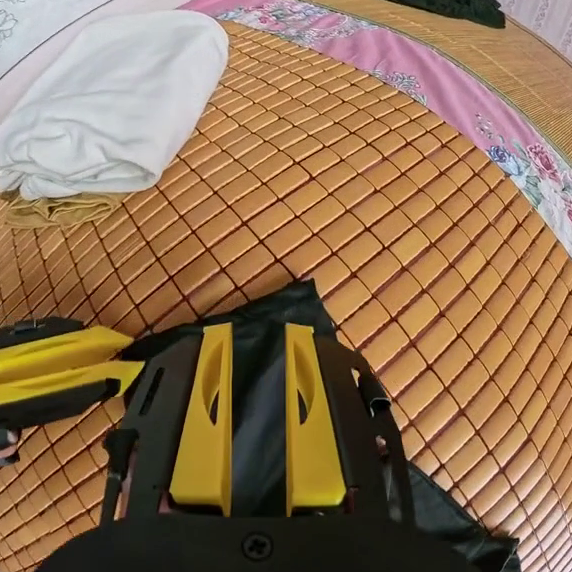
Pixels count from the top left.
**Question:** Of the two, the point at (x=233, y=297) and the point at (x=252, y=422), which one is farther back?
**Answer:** the point at (x=233, y=297)

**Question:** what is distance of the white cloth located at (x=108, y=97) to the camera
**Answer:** 19.1 centimetres

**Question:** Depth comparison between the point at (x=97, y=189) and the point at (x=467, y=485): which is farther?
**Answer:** the point at (x=97, y=189)

